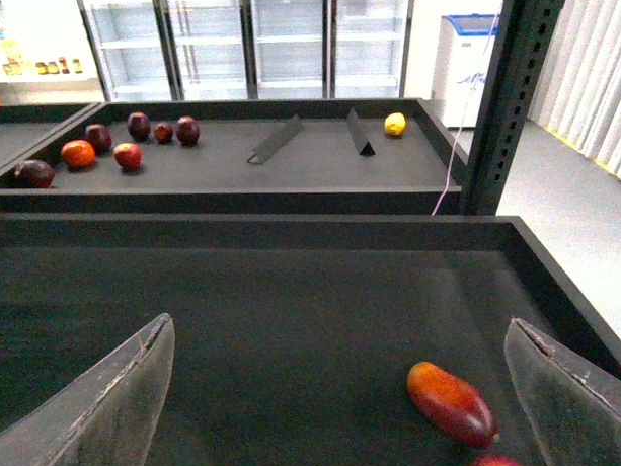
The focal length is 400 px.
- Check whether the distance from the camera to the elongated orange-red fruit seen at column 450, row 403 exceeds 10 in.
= yep
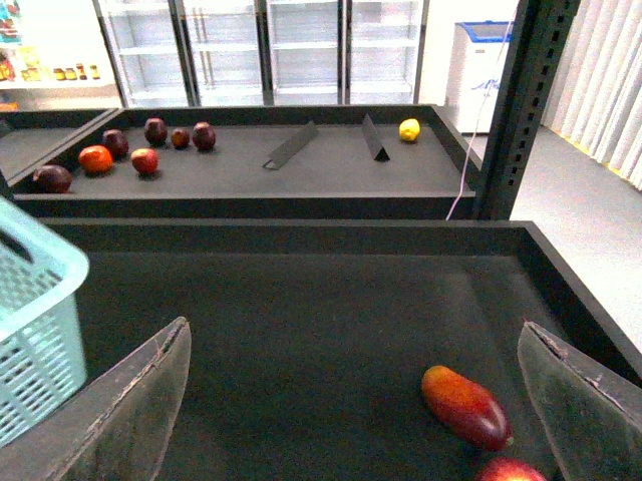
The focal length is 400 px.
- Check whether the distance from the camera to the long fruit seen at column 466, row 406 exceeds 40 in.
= nope
